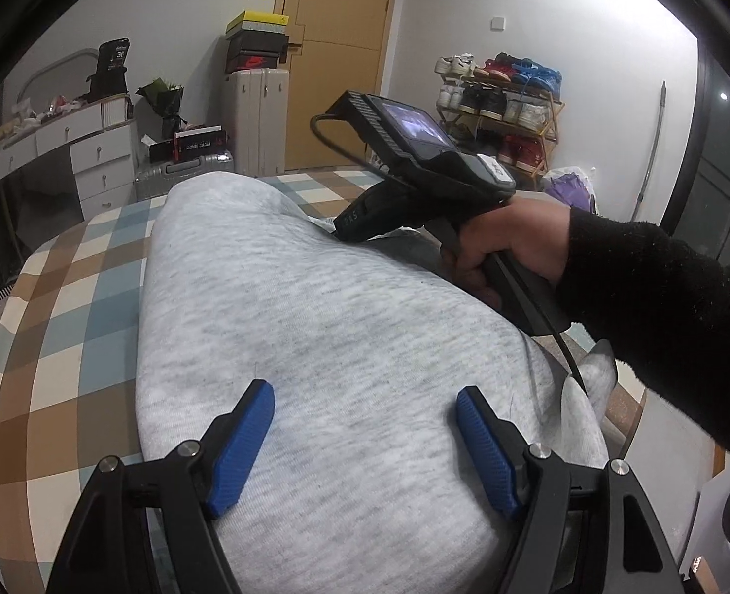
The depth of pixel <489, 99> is 42 inches.
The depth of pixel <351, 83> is 71 inches.
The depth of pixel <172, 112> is 46 inches.
